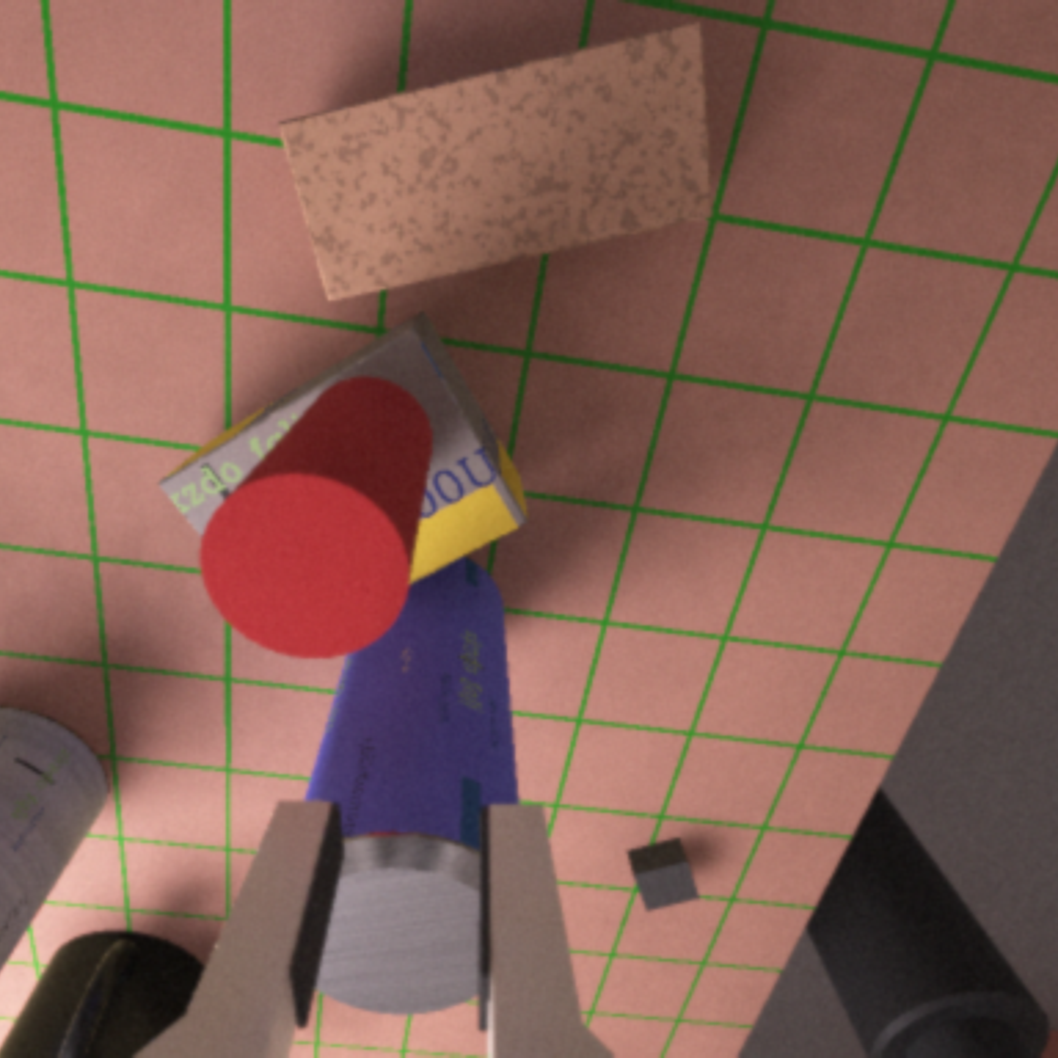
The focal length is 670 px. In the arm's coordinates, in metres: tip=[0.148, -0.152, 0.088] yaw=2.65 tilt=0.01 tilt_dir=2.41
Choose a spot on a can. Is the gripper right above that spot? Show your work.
Can: pixel (417, 794)
Where the gripper would land: (437, 565)
Gap right in the image ≈ -0.001 m
Gap up in the image ≈ -0.013 m
Image right, in the arm's axes = (cos(yaw), sin(yaw)) = (cos(2.65), sin(2.65)) = (-0.882, 0.472)
Image up, in the arm's axes = (-sin(yaw), cos(yaw)) = (-0.472, -0.882)
Move = gap right × image right + gap up × image up = -0.001 × (-0.882, 0.472) + (-0.013) × (-0.472, -0.882) = (0.007, 0.011) m
New position = tip + move = (0.148, -0.152) + (0.007, 0.011) = (0.155, -0.141) m
Length of the move = √(0.007² + 0.011²) = 0.013 m
Lined up (within 0.02 m)? 0.013 < 0.02, so yes
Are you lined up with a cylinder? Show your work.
Cylinder: pixel (323, 524)
Where the gripper would land: (437, 565)
Gap right in the image ≈ -0.015 m
Gap up in the image ≈ 0.047 m
Image right, in the arm's axes = (cos(yaw), sin(yaw)) = (cos(2.65), sin(2.65)) = (-0.882, 0.472)
Image up, in the arm's axes = (-sin(yaw), cos(yaw)) = (-0.472, -0.882)
Move = gap right × image right + gap up × image up = -0.015 × (-0.882, 0.472) + 0.047 × (-0.472, -0.882) = (-0.009, -0.049) m
New position = tip + move = (0.148, -0.152) + (-0.009, -0.049) = (0.139, -0.201) m
Length of the move = √((-0.009)² + (-0.049)²) = 0.050 m
Lined up (within 0.02 m)? 0.050 ≥ 0.02, so no
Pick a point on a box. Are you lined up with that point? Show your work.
Box: pixel (505, 163)
Where the gripper would land: (437, 565)
Gap right in the image ≈ 0.017 m
Gap up in the image ≈ 0.109 m
Image right, in the arm's axes = (cos(yaw), sin(yaw)) = (cos(2.65), sin(2.65)) = (-0.882, 0.472)
Image up, in the arm's axes = (-sin(yaw), cos(yaw)) = (-0.472, -0.882)
Move = gap right × image right + gap up × image up = 0.017 × (-0.882, 0.472) + 0.109 × (-0.472, -0.882) = (-0.066, -0.088) m
New position = tip + move = (0.148, -0.152) + (-0.066, -0.088) = (0.082, -0.240) m
Length of the move = √((-0.066)² + (-0.088)²) = 0.110 m
Lined up (within 0.02 m)? 0.110 ≥ 0.02, so no
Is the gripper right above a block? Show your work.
Block: pixel (662, 874)
Where the gripper would land: (437, 565)
Gap right in the image ≈ 0.098 m
Gap up in the image ≈ -0.169 m
Image right, in the arm's axes = (cos(yaw), sin(yaw)) = (cos(2.65), sin(2.65)) = (-0.882, 0.472)
Image up, in the arm's axes = (-sin(yaw), cos(yaw)) = (-0.472, -0.882)
Move = gap right × image right + gap up × image up = 0.098 × (-0.882, 0.472) + (-0.169) × (-0.472, -0.882) = (-0.007, 0.195) m
New position = tip + move = (0.148, -0.152) + (-0.007, 0.195) = (0.141, 0.043) m
Length of the move = √((-0.007)² + 0.195²) = 0.195 m
Lined up (within 0.02 m)? 0.195 ≥ 0.02, so no
